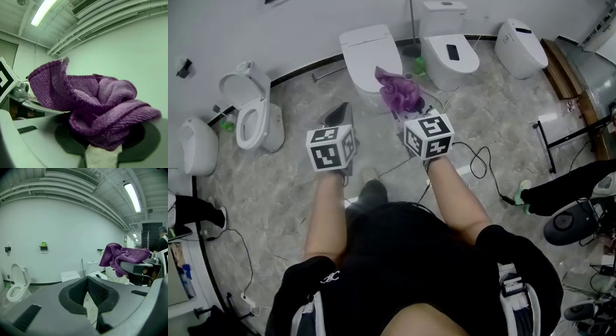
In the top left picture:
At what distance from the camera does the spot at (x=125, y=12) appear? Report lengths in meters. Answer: ~0.90 m
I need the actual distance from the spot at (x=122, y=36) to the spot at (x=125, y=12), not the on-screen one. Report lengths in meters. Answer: ~0.55 m
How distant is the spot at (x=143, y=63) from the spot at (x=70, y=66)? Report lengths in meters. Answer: ~2.19 m
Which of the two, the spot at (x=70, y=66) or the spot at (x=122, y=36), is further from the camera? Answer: the spot at (x=70, y=66)
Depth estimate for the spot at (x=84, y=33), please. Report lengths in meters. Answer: ~1.74 m
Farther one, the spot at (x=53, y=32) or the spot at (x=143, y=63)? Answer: the spot at (x=53, y=32)
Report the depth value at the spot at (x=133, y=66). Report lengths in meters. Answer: ~1.16 m
